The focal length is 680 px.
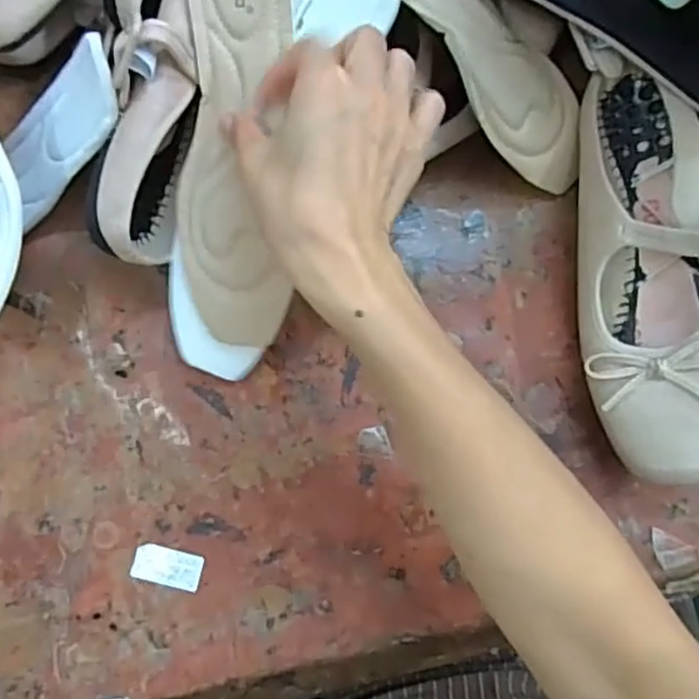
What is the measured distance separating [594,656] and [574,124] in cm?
30.6

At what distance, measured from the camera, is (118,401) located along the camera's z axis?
1.346 feet

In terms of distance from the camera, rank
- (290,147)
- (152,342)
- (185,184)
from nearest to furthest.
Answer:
(290,147), (185,184), (152,342)

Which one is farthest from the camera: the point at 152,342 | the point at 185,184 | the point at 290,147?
the point at 152,342

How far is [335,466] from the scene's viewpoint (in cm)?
41.7

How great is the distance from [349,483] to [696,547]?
0.686ft

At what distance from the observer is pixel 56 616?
0.39 metres

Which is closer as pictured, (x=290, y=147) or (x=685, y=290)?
(x=290, y=147)

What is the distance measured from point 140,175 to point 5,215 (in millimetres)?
79

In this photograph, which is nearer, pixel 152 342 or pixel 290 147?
pixel 290 147

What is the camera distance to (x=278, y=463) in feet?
1.35

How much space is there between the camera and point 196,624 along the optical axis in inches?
15.70

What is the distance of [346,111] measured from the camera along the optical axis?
0.970ft

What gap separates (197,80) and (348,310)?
0.549 feet

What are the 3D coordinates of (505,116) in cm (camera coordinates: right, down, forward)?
(9.0, -13.5, 40.0)

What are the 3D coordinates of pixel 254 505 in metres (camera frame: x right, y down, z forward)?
(-0.058, 0.094, 0.409)

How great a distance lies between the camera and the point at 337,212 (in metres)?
0.30

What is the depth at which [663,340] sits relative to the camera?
0.42m

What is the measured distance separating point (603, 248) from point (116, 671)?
0.38m

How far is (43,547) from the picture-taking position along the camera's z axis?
39.8 centimetres

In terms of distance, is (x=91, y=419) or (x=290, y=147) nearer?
(x=290, y=147)

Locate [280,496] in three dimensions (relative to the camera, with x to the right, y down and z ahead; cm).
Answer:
(-4.2, 8.8, 40.8)

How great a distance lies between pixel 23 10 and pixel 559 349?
36.3 cm
